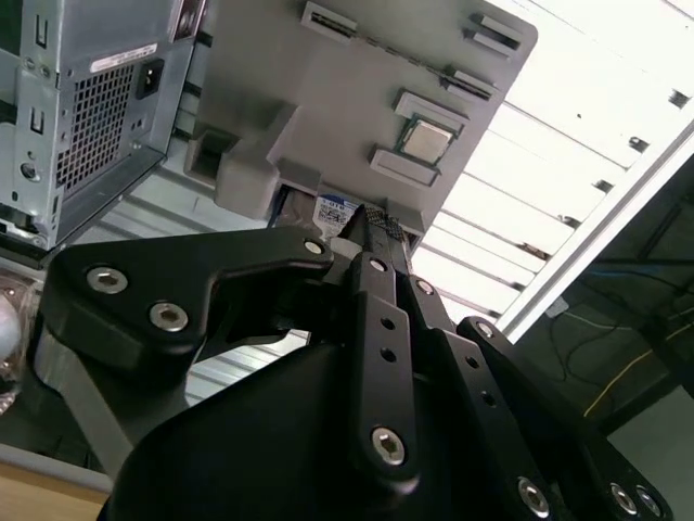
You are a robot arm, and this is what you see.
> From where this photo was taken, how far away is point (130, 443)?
~6.1 cm
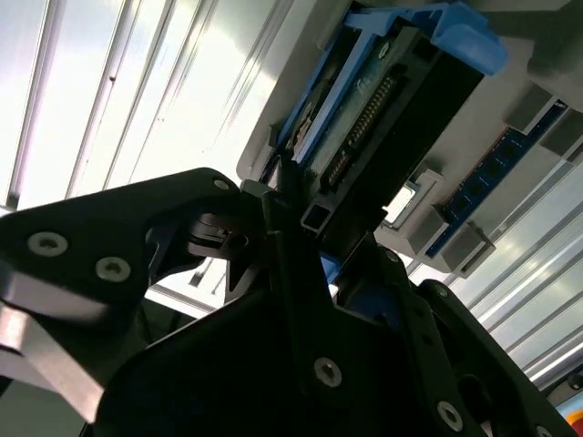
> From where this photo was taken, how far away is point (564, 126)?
~24.2 cm
